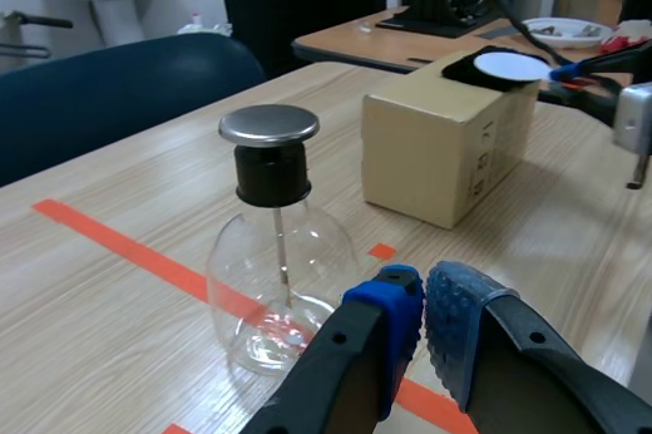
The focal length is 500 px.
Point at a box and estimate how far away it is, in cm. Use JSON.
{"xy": [446, 143], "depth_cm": 39.9}
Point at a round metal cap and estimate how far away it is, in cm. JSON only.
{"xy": [270, 124], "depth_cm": 24.2}
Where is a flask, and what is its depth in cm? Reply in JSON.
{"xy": [282, 295], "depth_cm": 27.9}
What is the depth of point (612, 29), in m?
0.934
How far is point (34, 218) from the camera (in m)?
0.452
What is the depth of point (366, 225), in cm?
44.8
